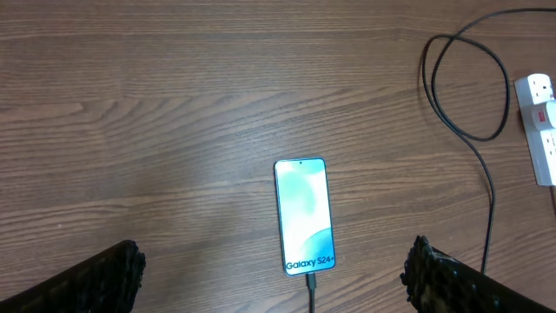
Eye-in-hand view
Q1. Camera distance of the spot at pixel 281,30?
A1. Roughly 42.6cm.

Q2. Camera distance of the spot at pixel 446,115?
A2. Roughly 48.7cm.

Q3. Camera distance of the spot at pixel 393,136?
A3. Roughly 45.5cm.

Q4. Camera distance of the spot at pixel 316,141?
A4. Roughly 42.1cm.

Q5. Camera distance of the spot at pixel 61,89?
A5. Roughly 34.4cm.

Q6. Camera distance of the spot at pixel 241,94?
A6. Roughly 40.0cm.

